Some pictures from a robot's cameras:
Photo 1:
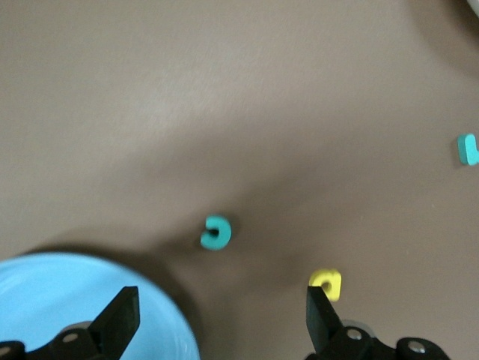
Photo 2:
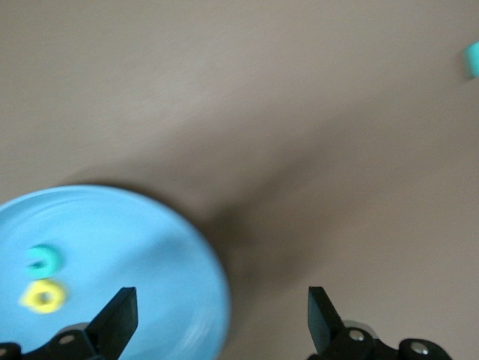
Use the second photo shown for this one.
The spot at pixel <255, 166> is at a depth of 23.4 centimetres.
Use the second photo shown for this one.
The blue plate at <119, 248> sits 22.6 centimetres from the camera.
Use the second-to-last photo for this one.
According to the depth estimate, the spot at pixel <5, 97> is 19.7 centimetres from the camera.
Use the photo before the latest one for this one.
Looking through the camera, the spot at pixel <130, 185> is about 21.7 centimetres away.
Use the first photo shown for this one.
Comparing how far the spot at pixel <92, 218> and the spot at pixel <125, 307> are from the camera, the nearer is the spot at pixel <125, 307>.
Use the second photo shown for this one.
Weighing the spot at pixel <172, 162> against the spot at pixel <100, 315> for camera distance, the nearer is the spot at pixel <100, 315>.
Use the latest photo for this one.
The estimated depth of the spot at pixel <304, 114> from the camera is 23.1 centimetres.
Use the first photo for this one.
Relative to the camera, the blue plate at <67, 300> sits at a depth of 22.1 centimetres.
